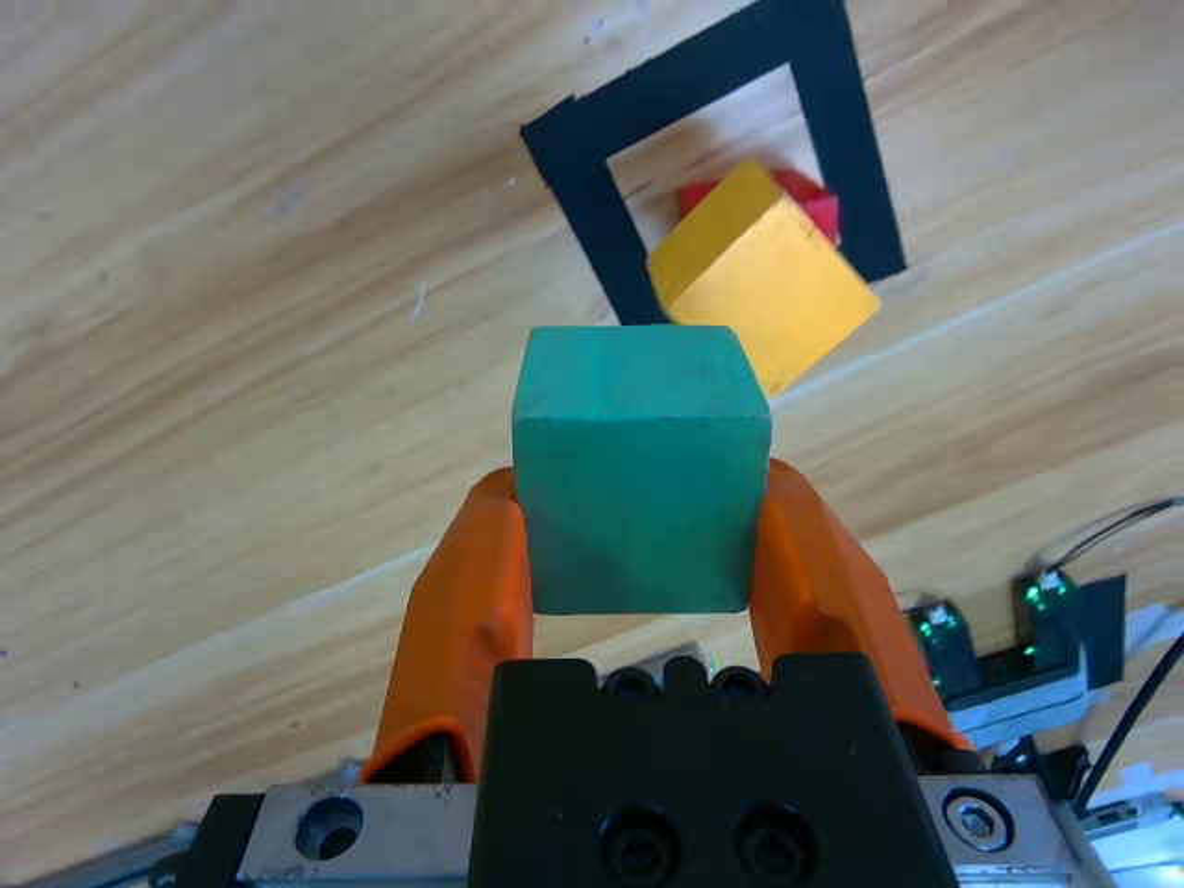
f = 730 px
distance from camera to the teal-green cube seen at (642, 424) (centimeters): 11
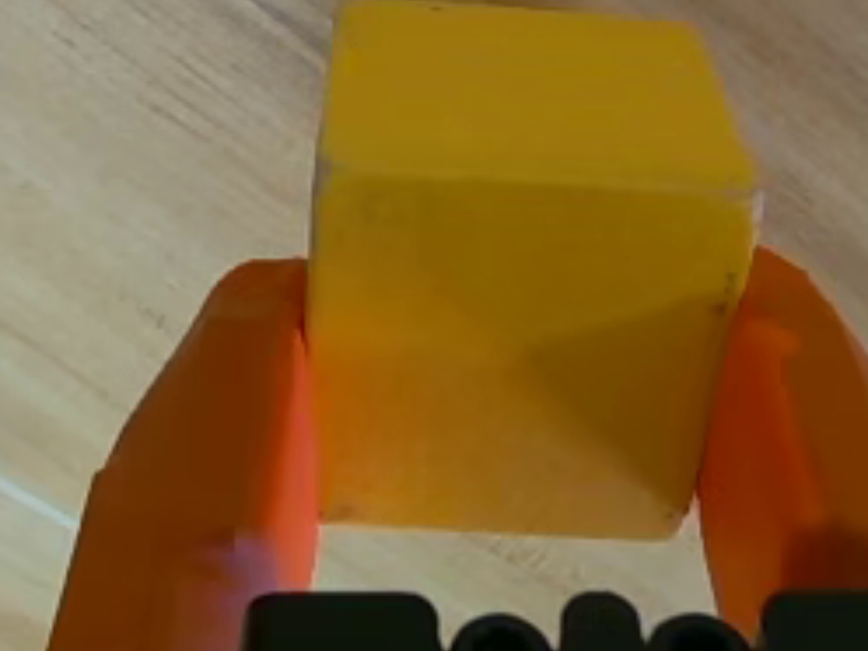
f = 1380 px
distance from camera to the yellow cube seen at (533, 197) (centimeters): 12
